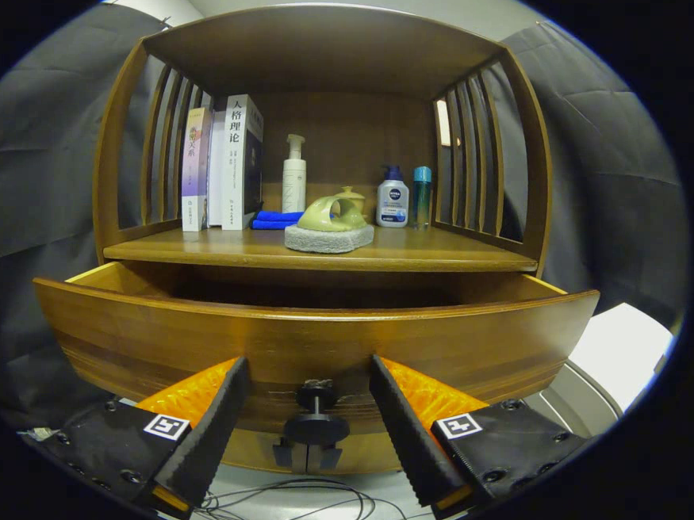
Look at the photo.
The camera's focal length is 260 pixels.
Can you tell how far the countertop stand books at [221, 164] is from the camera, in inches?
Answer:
~13.6 in
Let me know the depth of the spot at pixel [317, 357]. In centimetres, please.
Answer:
~13.7 cm
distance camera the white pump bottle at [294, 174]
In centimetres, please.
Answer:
~42.8 cm
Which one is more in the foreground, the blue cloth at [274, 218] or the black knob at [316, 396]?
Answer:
The black knob
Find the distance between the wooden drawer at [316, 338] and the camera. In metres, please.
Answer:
~0.134 m
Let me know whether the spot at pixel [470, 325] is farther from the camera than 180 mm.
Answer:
Nope
